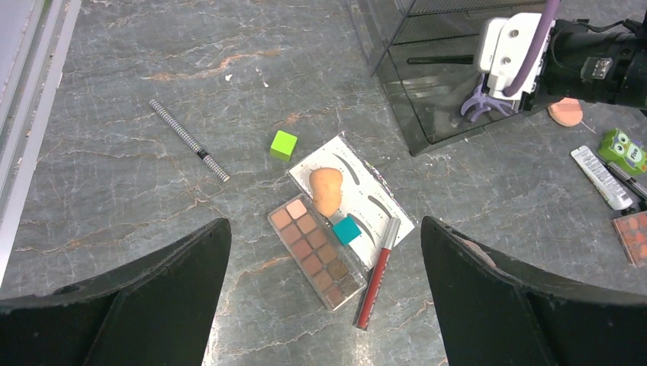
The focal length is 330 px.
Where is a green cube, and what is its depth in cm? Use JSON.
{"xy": [284, 142], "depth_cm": 38.2}
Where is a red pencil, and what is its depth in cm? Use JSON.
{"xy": [394, 223], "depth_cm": 39.6}
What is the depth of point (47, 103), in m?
0.363
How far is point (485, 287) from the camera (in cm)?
8.8
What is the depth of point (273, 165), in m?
0.397
